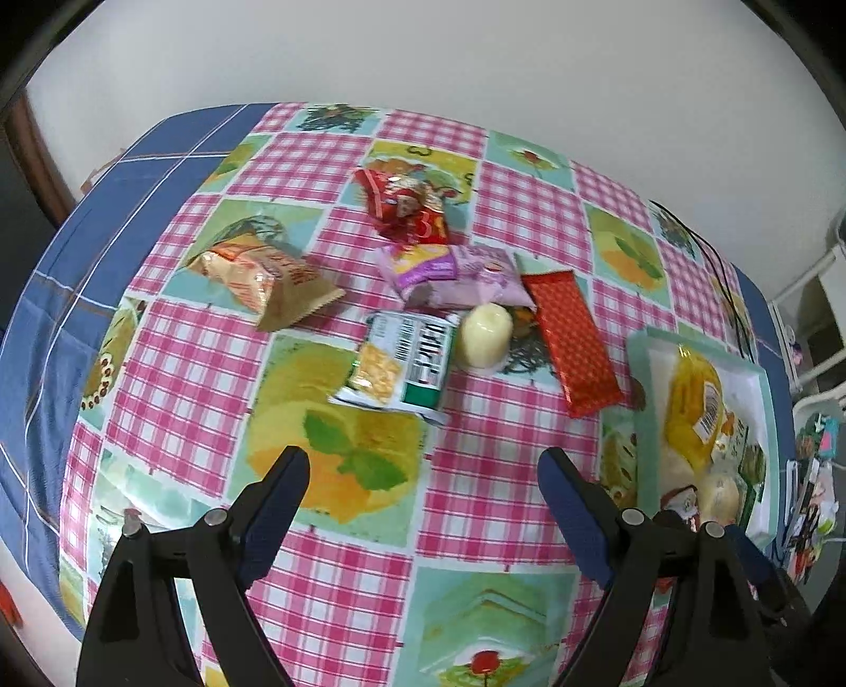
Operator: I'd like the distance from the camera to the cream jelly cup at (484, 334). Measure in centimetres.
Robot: approximately 19 cm
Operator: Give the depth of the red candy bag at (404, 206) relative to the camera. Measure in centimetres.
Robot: approximately 21 cm
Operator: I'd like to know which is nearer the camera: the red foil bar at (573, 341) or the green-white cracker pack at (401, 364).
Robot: the green-white cracker pack
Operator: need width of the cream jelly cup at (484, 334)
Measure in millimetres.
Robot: approximately 34 mm
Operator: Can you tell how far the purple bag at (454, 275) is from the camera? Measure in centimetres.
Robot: approximately 20 cm
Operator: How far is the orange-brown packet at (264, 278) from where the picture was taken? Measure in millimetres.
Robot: approximately 171 mm
